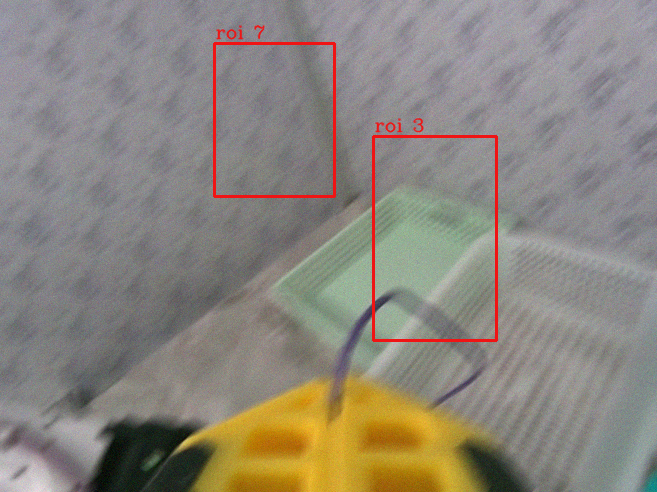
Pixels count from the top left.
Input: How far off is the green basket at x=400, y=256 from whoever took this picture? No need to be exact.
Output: Depth: 30 inches.
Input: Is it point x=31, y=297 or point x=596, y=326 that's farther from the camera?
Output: The more distant is point x=31, y=297.
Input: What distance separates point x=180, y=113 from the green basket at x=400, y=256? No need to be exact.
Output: About 19 inches apart.
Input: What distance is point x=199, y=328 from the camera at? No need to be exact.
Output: Depth: 31 inches.
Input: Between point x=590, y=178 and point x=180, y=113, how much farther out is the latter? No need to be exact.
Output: Around 7 inches deeper.
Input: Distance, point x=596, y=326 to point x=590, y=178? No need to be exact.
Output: Looks like 8 inches.
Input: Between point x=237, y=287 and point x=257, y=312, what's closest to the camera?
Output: Should be point x=257, y=312.
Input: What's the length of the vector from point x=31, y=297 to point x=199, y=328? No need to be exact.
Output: Just about 11 inches.
